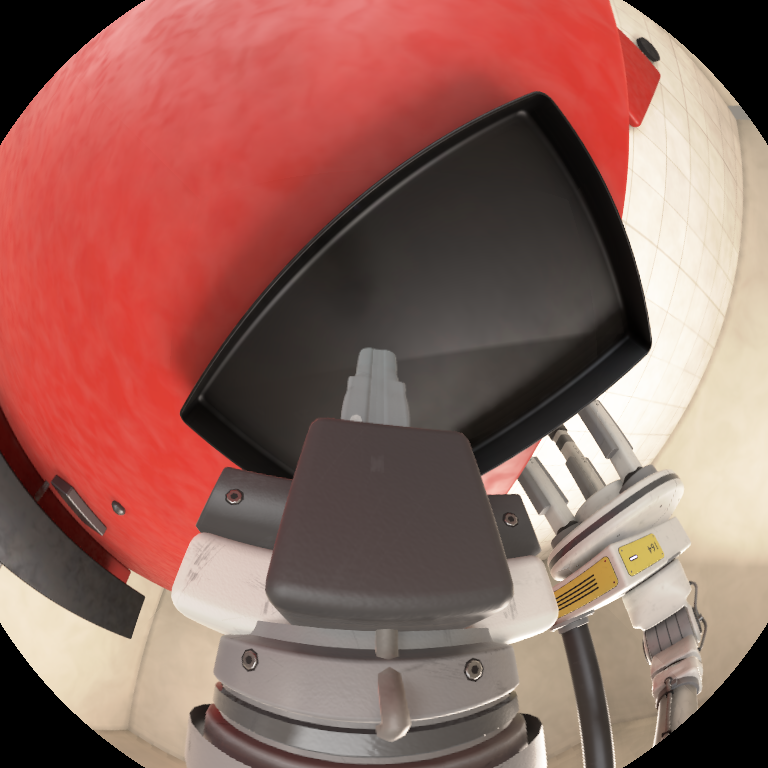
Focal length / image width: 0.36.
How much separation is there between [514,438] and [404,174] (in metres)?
0.219

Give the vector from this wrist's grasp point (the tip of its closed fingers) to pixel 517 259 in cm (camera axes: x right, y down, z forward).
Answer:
(9.6, -7.2, -1.0)

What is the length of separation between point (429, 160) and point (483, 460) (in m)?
0.237

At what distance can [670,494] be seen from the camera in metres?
0.251

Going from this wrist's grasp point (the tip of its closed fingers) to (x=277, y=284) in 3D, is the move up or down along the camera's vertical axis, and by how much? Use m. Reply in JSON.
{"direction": "up", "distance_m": 0.045}

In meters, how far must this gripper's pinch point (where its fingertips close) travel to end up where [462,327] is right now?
0.068

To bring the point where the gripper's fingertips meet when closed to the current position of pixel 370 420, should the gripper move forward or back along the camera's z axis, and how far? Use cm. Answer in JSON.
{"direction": "back", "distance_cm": 6.5}

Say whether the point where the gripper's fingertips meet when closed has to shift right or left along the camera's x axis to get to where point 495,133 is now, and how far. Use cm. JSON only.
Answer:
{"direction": "right", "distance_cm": 7.7}

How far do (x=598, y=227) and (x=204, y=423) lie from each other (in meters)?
0.363

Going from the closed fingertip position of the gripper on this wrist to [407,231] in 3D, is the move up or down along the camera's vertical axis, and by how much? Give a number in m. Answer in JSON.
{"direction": "up", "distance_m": 0.082}

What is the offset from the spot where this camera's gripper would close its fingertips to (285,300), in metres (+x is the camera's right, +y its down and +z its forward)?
(-0.063, -0.044, 0.006)

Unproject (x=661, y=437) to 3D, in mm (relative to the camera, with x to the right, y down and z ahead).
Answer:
(2473, 477, 1491)

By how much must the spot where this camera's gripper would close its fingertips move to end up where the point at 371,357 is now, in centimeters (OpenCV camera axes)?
(-0.2, -0.1, -1.8)

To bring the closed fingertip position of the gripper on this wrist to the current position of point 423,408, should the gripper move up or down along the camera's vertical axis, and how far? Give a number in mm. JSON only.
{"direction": "down", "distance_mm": 34}

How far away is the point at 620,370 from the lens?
0.172 meters

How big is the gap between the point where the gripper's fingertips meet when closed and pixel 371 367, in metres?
0.028

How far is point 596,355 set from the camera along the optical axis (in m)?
0.194

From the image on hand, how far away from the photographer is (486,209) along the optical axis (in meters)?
0.142

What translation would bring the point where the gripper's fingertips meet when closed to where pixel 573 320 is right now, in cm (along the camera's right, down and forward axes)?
(15.7, -3.7, 1.1)

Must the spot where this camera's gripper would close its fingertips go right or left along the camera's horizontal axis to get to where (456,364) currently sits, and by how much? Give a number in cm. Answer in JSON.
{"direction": "right", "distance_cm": 5.9}
